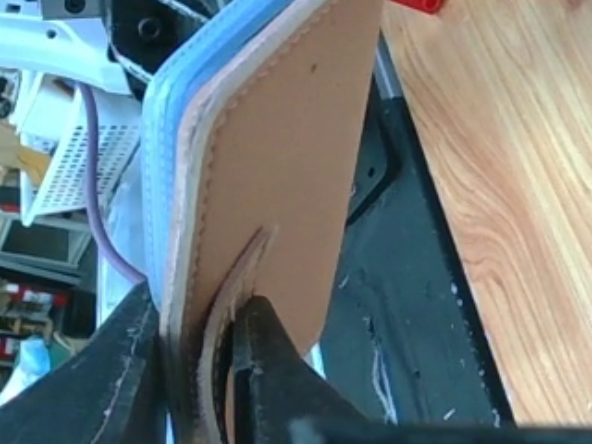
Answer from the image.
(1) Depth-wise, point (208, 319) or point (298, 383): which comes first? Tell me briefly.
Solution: Closer: point (298, 383)
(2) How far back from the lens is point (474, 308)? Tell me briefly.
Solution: Roughly 38.3 cm.
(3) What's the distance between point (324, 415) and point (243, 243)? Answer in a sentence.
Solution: The distance is about 4.5 cm.
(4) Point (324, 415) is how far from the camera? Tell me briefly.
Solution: Approximately 8.6 cm.
